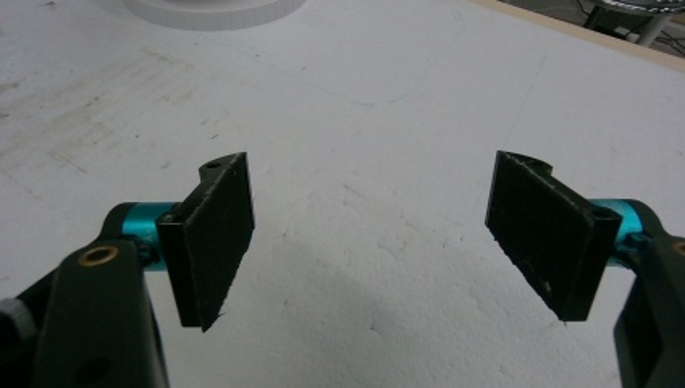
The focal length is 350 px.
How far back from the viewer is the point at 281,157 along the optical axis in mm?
200

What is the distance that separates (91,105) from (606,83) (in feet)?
1.193

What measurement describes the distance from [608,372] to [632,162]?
0.139m

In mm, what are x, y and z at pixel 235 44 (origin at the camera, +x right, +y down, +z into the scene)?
(-82, -114, 269)

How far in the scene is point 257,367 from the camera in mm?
133

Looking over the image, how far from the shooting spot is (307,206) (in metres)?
0.180

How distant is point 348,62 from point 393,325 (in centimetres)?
19.3

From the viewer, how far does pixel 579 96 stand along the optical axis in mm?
254

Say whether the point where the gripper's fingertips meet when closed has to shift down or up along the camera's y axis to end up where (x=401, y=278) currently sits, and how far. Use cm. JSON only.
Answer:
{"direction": "down", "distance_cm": 3.2}

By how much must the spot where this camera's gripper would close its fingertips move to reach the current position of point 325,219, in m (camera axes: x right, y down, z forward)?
(-0.017, 0.006, 0.064)

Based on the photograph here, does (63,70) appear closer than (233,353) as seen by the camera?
No

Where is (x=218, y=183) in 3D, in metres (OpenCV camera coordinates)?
(-0.031, -0.003, 0.090)

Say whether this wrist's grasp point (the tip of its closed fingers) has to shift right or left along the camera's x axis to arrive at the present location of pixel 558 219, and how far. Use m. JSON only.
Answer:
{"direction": "right", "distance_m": 0.041}

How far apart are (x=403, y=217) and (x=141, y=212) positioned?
125 mm

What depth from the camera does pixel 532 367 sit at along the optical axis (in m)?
0.139

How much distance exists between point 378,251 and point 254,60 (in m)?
0.175

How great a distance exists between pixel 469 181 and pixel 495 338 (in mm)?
85

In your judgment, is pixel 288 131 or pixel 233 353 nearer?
pixel 233 353

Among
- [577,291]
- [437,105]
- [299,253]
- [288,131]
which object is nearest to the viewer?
[577,291]

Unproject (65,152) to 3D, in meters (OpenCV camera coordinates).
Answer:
(-0.153, -0.023, 0.192)

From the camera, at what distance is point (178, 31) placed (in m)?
0.276

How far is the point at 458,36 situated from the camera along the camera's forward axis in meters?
0.297

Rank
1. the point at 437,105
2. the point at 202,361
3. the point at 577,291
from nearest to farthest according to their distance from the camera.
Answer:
the point at 577,291, the point at 202,361, the point at 437,105

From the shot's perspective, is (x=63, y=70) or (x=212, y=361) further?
(x=63, y=70)

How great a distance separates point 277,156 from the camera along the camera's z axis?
0.657 ft

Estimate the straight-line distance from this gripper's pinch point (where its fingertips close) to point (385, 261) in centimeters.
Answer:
5.8

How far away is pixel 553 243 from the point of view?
8.3cm
